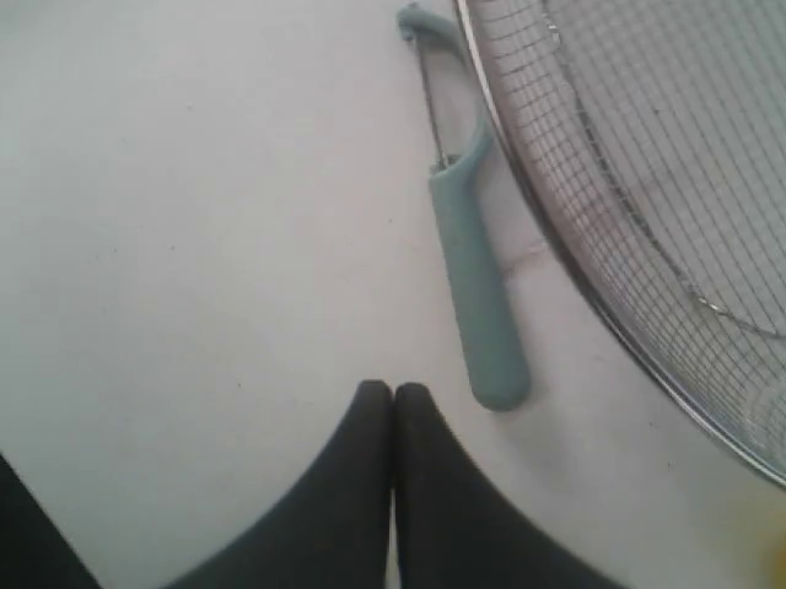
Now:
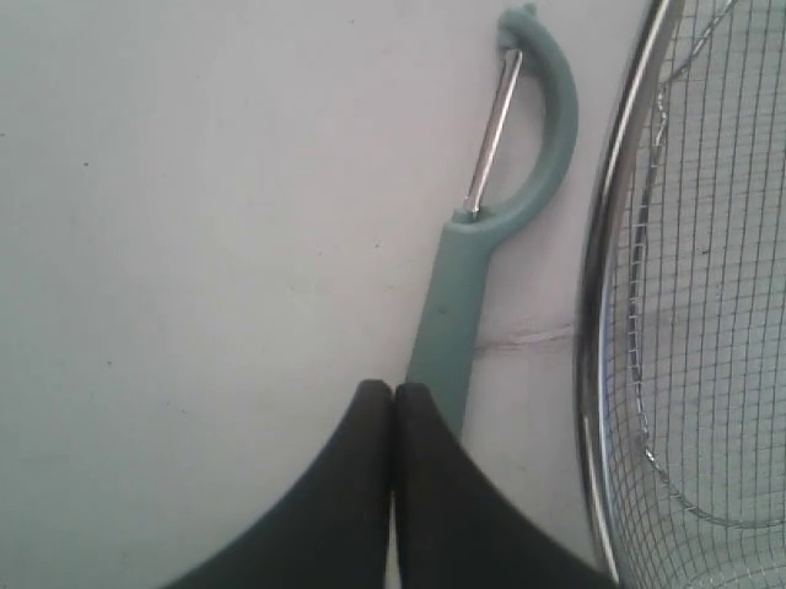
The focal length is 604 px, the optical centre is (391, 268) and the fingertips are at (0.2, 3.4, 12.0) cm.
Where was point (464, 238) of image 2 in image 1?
[443, 180]
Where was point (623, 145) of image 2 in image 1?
[481, 53]
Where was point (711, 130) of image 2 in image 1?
[599, 23]
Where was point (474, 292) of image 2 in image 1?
[471, 218]
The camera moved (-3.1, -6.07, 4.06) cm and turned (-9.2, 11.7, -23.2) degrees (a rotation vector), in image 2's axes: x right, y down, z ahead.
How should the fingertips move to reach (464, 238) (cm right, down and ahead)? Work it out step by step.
Same point in image 1: (443, 180)
Lens distortion: small
Corrected for the turn = (443, 180) rotated by (9.2, -11.7, 23.2) degrees = (374, 84)
Disparity in y = 84 - 238 = -154 px
Pixels from centre = 84 - 268 = -184 px
Depth = (focal length * move down - pixels from centre * move ahead) / disparity = (604 * (-6.07) - (-184) * 4.06) / (-154) = (-3666.28 - (-747.04)) / (-154) = -2919.24 / (-154) = 19.0 cm
Right of the camera = (x - centre x) * depth / focal length = (464 - 391) * 19.0 / 604 = 2.3 cm
Down from the camera = (y - centre y) * depth / focal length = (238 - 268) * 19.0 / 604 = -0.9 cm
Offset = (right, down, depth) - fingertips = (2.3, -0.9, 19.0) - (0.2, 3.4, 12.0) = (2.1, -4.3, 7.0) cm
Between the fingers? no
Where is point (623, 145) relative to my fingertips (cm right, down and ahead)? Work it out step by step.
Same point in image 1: (481, 53)
Lens distortion: small
Corrected for the turn = (481, 53) rotated by (9.2, -11.7, 23.2) degrees = (463, -23)
Disparity in y = -23 - 145 = -168 px
Pixels from centre = -23 - 268 = -291 px
Depth = (focal length * move down - pixels from centre * move ahead) / disparity = (604 * (-6.07) - (-291) * 4.06) / (-168) = (-3666.28 - (-1181.46)) / (-168) = -2484.82 / (-168) = 14.8 cm
Right of the camera = (x - centre x) * depth / focal length = (623 - 391) * 14.8 / 604 = 5.7 cm
Down from the camera = (y - centre y) * depth / focal length = (145 - 268) * 14.8 / 604 = -3.0 cm
Offset = (right, down, depth) - fingertips = (5.7, -3.0, 14.8) - (0.2, 3.4, 12.0) = (5.5, -6.4, 2.8) cm
Between the fingers? no
